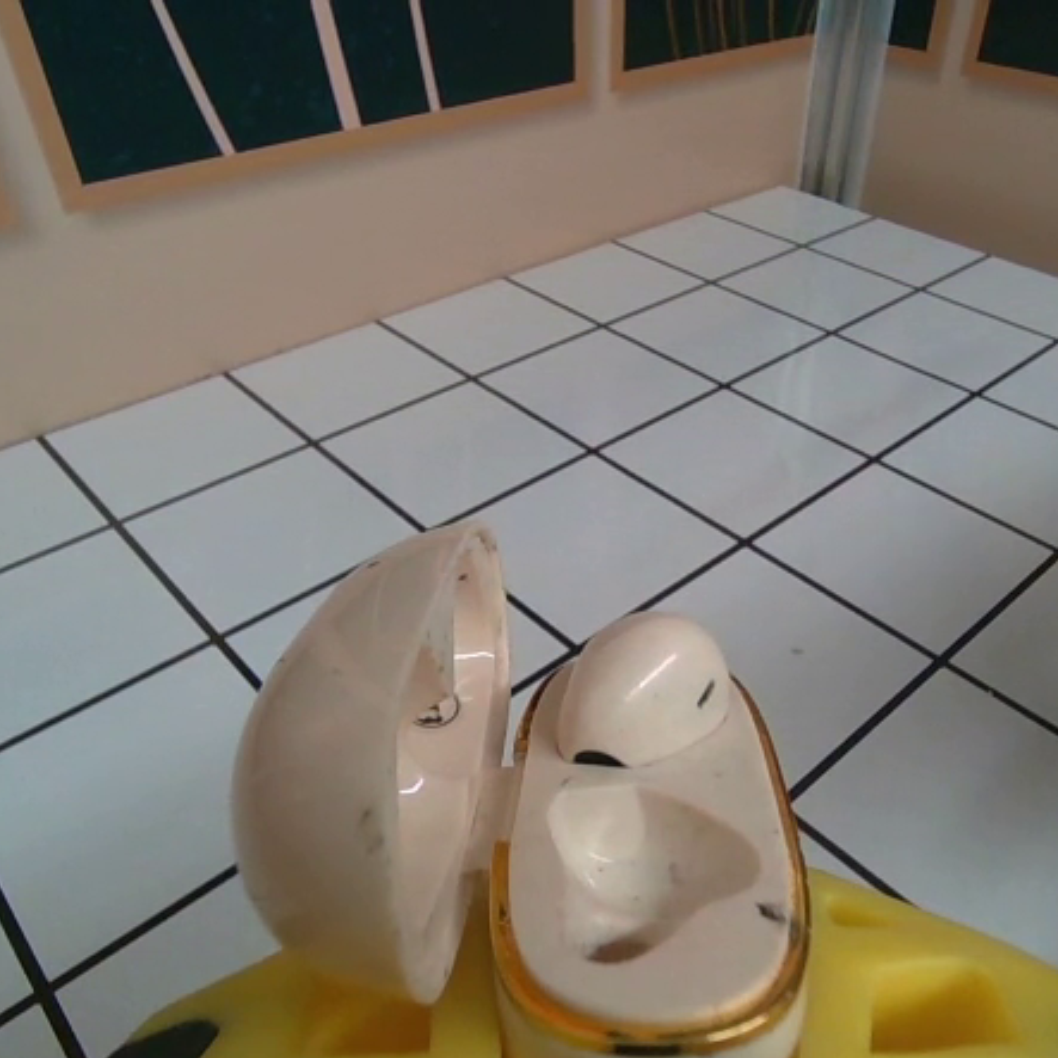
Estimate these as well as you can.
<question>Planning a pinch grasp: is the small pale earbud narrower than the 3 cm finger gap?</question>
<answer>Yes</answer>
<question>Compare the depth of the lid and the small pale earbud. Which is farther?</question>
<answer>The small pale earbud</answer>
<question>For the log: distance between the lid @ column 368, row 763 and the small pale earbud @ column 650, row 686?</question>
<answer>3.0 cm</answer>
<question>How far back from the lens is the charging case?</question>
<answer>7.0 cm</answer>
